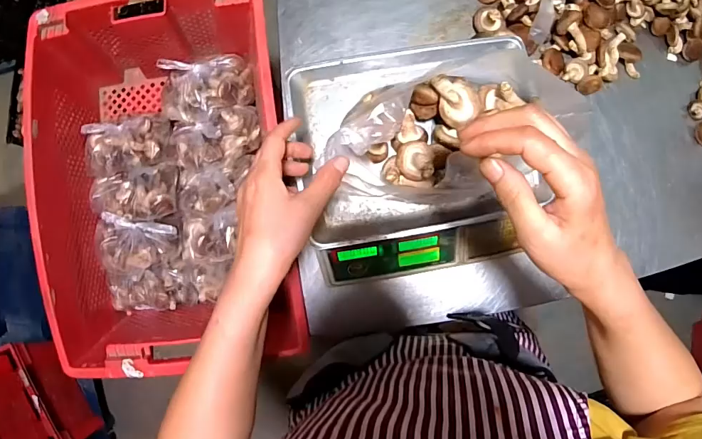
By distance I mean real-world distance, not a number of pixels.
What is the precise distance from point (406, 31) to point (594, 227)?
0.535 meters

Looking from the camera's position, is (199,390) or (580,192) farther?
(199,390)

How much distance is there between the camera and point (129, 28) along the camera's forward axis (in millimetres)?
647

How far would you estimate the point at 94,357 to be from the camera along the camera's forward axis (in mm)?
636

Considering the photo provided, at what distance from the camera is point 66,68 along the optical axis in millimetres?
650

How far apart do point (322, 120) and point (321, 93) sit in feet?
0.130

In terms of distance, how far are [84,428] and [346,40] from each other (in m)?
1.506

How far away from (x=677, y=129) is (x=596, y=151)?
0.663ft

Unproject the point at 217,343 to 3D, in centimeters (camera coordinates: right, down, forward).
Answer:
(-11.4, 11.0, 35.7)

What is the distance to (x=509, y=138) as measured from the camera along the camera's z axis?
255 mm

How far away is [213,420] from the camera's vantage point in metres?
0.350

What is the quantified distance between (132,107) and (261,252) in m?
0.728

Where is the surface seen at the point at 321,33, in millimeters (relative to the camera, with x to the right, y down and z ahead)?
(-51, -309, 685)

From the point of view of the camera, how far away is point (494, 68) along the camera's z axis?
49.7 cm

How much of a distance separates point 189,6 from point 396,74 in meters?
0.409

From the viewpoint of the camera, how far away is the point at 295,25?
68.6 centimetres

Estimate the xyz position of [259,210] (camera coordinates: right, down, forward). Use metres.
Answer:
(-0.079, -0.007, 0.372)

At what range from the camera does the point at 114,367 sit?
600 millimetres

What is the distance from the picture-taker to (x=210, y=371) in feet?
1.170
